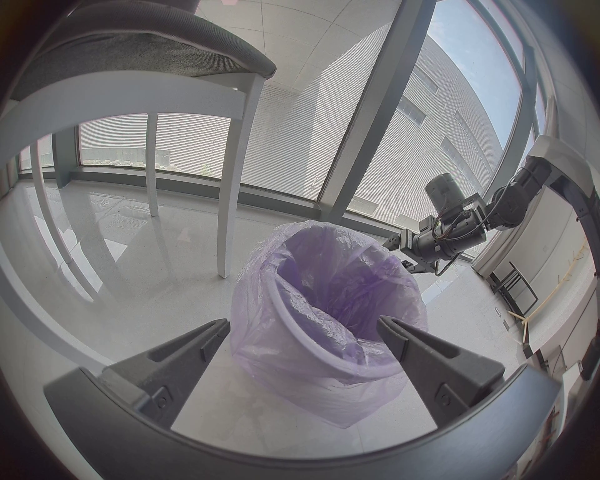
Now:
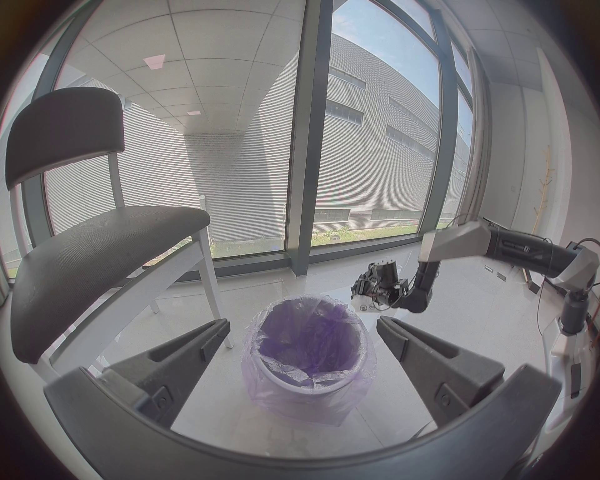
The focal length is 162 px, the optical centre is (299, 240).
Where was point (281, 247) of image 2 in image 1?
[313, 198]
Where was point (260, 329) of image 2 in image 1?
[285, 242]
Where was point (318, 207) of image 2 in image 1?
[368, 168]
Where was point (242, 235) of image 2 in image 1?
[278, 167]
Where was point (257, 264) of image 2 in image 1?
[283, 204]
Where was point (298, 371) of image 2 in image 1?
[338, 325]
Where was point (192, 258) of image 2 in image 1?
[230, 106]
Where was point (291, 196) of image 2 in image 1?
[347, 141]
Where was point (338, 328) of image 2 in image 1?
[379, 290]
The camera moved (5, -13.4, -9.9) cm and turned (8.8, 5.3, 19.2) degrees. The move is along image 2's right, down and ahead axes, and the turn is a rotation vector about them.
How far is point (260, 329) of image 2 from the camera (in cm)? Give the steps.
Same point in image 1: (285, 242)
Lens distortion: too large to triangulate
Depth by eye ≈ 28.9 cm
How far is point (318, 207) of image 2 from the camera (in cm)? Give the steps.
Same point in image 1: (368, 168)
Lens distortion: too large to triangulate
Depth by eye ≈ 89.6 cm
